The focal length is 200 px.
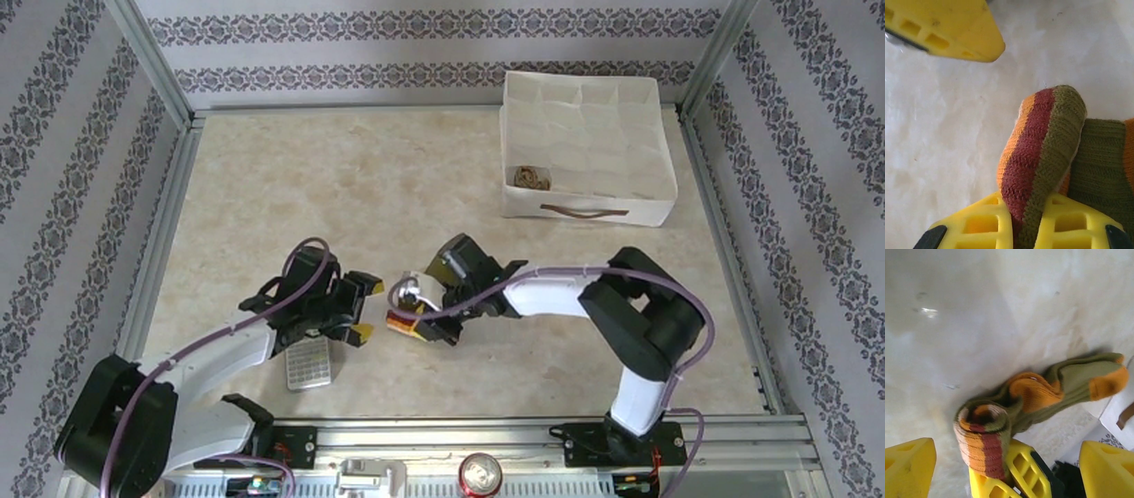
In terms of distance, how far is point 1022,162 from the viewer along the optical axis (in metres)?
0.08

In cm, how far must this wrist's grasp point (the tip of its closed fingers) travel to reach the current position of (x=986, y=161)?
4.0

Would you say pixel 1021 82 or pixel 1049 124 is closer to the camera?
pixel 1049 124

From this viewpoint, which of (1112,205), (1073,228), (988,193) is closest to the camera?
(1073,228)

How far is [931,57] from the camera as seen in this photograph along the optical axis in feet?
0.55

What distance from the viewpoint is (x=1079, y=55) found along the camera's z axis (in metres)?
0.13

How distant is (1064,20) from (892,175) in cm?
16.1

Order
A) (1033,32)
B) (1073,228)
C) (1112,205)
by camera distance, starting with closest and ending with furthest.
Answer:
(1073,228), (1112,205), (1033,32)

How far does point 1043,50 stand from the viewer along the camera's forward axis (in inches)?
5.36

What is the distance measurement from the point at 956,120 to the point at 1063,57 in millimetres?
82

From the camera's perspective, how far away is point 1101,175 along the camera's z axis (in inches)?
3.74

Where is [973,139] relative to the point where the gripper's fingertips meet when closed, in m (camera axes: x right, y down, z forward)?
(-0.027, -0.026, 0.040)

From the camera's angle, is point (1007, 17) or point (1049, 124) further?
point (1007, 17)

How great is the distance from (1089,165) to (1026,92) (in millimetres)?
59

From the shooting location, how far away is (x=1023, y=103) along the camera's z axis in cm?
9.6

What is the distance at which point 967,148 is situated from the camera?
0.435ft

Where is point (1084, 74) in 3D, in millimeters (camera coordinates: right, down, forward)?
(46, -30, 122)

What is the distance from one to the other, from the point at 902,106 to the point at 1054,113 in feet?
0.42

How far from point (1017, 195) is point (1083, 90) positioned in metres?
0.08

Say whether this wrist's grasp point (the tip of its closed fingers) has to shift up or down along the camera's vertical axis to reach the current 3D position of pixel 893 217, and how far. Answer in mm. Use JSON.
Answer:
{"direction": "down", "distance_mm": 25}

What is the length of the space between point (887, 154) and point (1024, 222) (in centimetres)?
12.9

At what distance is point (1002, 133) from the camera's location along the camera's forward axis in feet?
0.42

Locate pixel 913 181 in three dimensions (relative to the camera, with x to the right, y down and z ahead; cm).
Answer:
(-6.4, 3.9, 13.8)

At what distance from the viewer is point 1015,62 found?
0.460 ft

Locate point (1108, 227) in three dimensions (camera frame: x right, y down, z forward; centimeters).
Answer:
(3.1, 3.2, 6.2)

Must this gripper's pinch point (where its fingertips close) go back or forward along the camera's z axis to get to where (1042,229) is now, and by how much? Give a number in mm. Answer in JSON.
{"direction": "back", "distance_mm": 32}

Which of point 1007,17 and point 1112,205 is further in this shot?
point 1007,17
